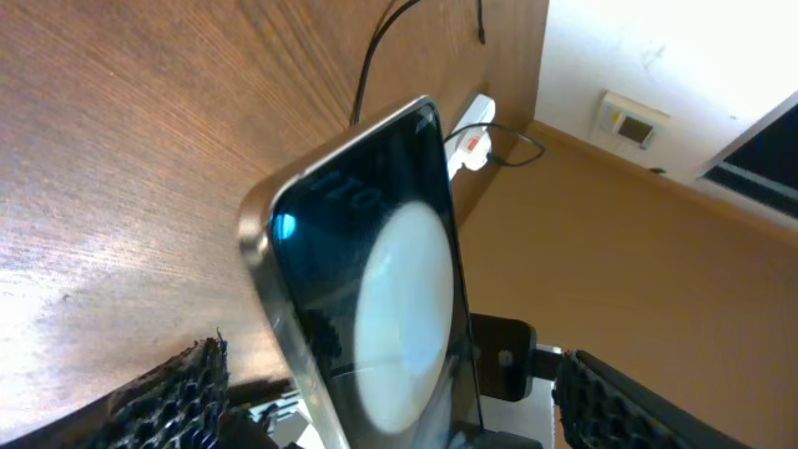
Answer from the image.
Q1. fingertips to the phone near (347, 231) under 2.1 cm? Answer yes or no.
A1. no

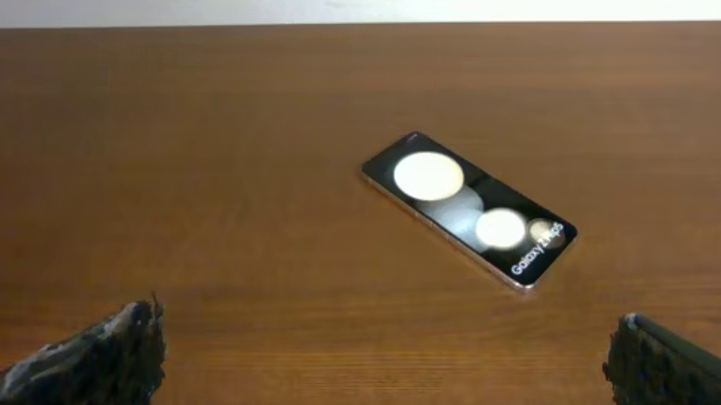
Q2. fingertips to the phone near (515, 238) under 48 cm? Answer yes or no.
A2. yes

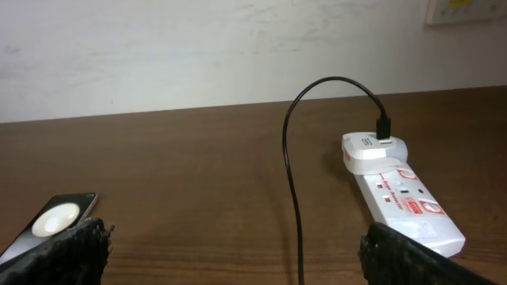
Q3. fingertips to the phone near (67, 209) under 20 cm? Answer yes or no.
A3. no

